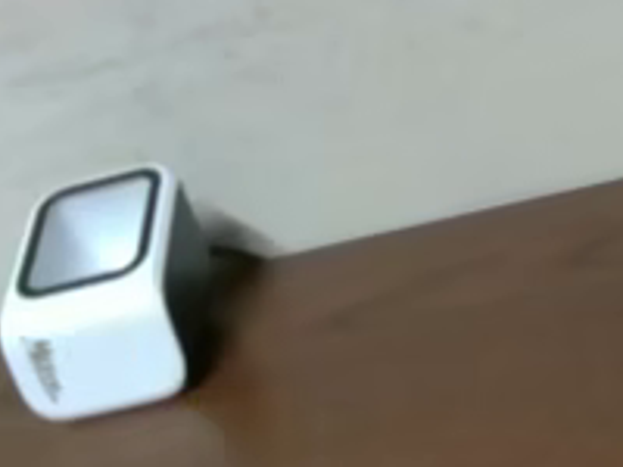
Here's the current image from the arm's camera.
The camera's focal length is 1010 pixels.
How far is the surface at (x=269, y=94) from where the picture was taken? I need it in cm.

approximately 60.9 cm

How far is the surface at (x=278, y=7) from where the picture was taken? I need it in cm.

approximately 58.7 cm

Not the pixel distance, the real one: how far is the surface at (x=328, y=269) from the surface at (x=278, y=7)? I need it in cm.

approximately 14.8 cm

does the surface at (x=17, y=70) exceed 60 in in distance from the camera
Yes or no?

no

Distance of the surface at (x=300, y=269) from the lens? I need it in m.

approximately 0.618 m

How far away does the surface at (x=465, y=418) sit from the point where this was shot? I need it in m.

approximately 0.422 m

